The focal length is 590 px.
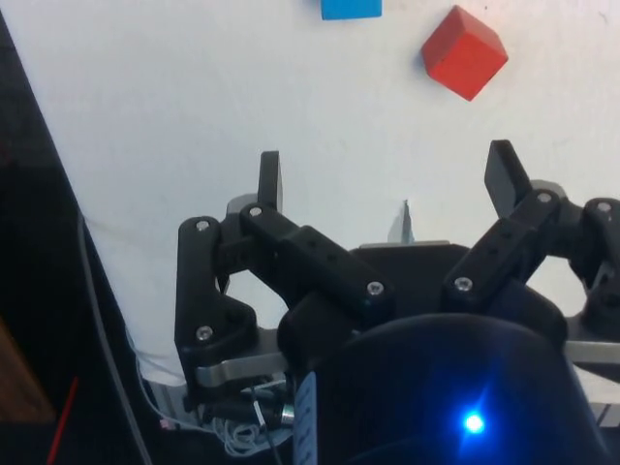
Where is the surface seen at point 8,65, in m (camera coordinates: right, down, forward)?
(-0.717, -0.419, 1.402)

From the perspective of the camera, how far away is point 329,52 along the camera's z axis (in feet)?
1.809

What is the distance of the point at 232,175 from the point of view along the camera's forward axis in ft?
2.141

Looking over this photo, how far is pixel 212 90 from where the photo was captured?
1.903 feet

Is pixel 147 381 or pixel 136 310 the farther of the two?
pixel 147 381

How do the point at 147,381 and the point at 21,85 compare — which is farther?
the point at 21,85

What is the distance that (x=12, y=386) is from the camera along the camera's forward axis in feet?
3.273

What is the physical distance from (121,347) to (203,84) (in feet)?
2.054

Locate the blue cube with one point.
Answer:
[351,9]

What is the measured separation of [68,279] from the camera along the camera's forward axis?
4.723ft

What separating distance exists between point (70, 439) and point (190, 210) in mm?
635

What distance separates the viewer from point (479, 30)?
1.658 feet

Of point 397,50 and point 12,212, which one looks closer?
point 397,50

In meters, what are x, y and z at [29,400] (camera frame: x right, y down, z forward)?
(-0.490, 0.274, 1.031)

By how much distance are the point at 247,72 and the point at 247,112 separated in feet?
0.147

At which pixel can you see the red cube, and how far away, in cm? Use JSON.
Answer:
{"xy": [463, 53], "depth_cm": 49.7}

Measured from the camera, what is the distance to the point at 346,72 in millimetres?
564

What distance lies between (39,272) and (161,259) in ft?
2.781

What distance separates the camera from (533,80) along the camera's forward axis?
570 millimetres
